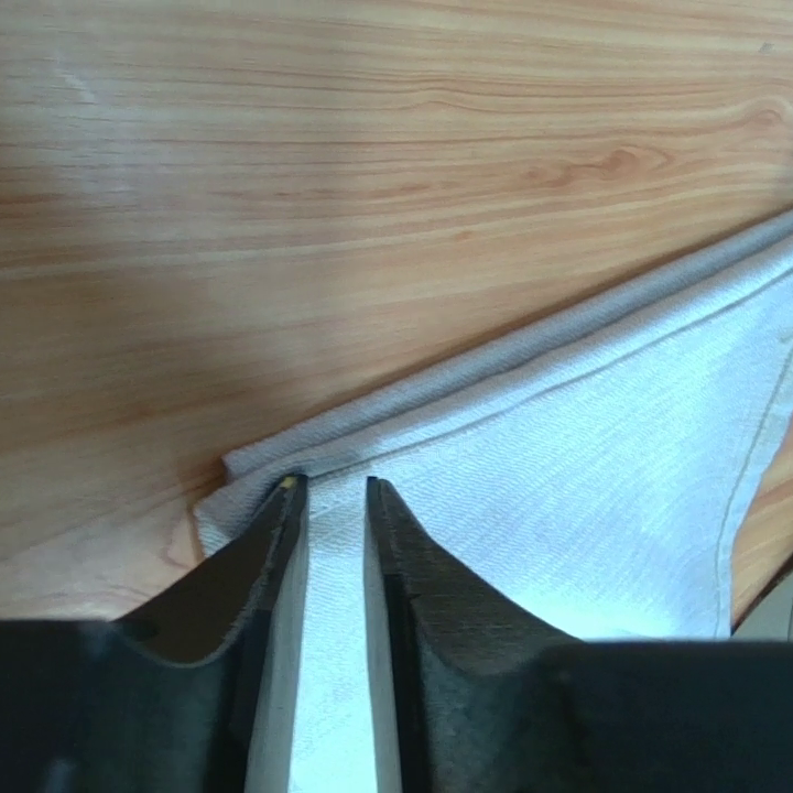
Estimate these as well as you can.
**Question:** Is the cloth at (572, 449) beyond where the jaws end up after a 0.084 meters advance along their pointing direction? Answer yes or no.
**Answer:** no

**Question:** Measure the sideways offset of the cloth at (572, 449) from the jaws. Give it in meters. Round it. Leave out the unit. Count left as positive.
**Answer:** -0.07

